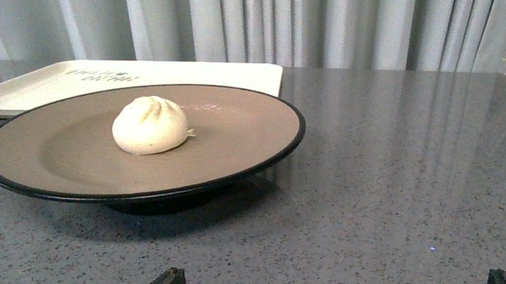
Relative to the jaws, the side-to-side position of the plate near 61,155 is 179 millimeters to the left.
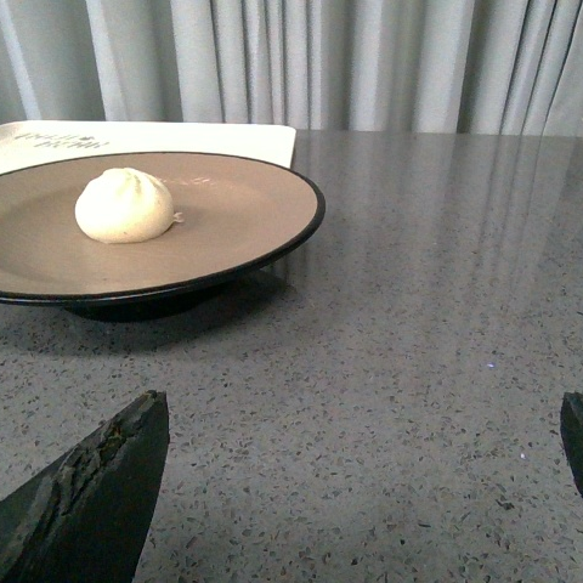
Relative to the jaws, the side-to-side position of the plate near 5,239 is 181 millimeters to the left.
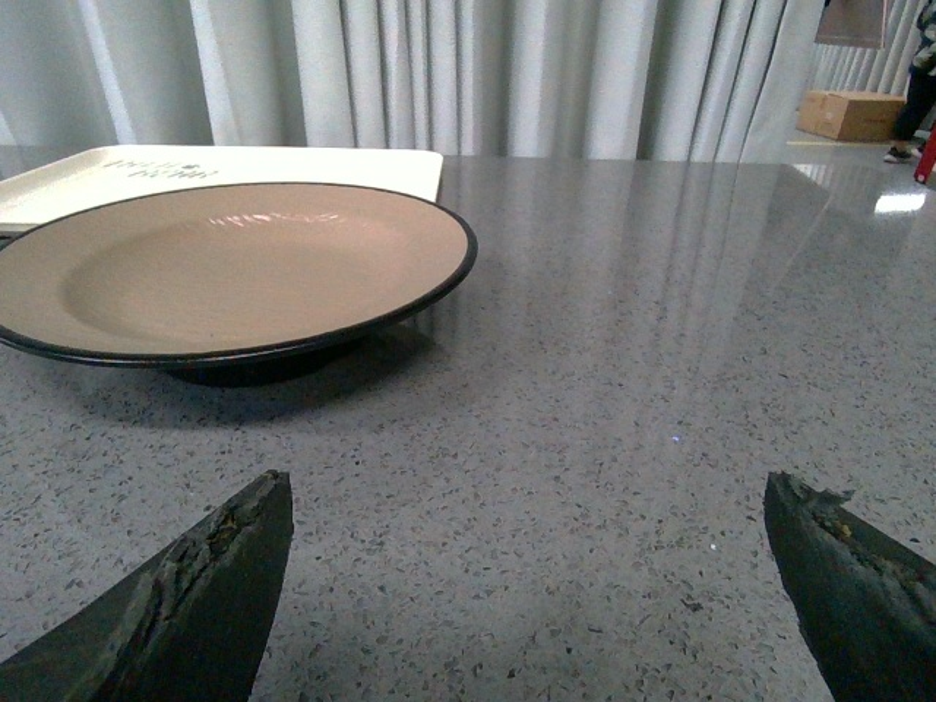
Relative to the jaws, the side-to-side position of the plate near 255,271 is 124 millimeters to the left.
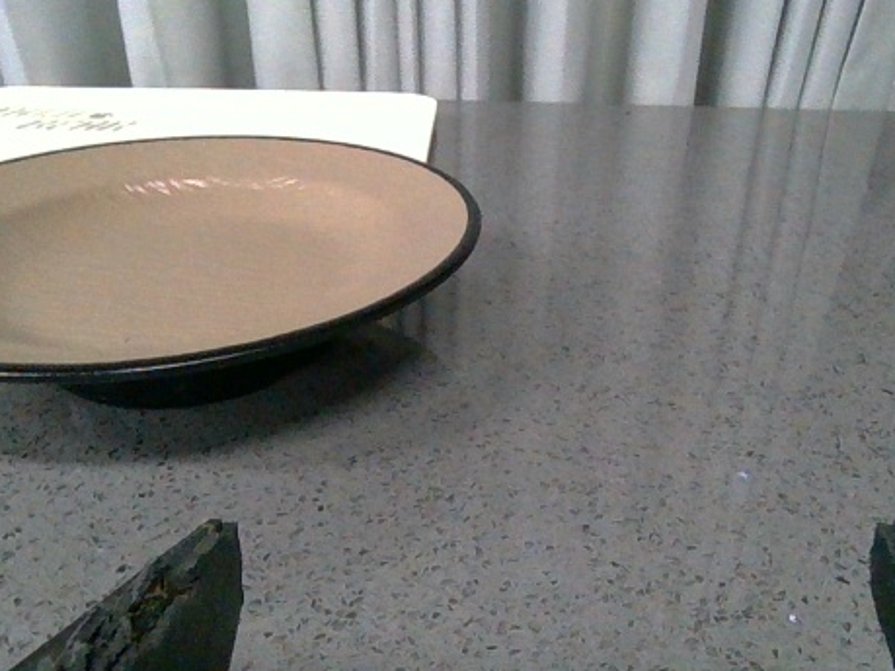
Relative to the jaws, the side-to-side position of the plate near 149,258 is 140 millimeters to the left.
